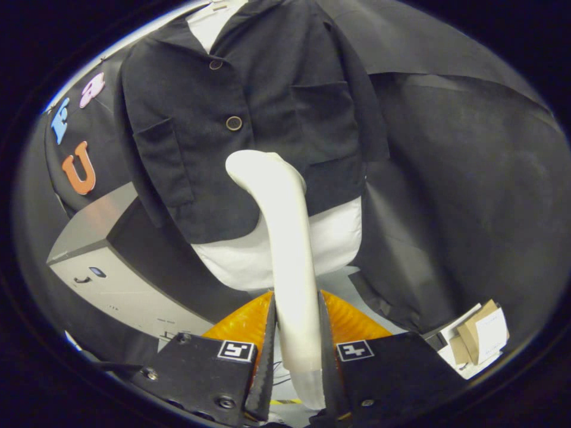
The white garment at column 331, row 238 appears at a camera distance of 34.4 cm.
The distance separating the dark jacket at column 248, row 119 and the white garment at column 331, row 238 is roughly 26.9 cm.
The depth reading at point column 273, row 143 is 26.2 cm.
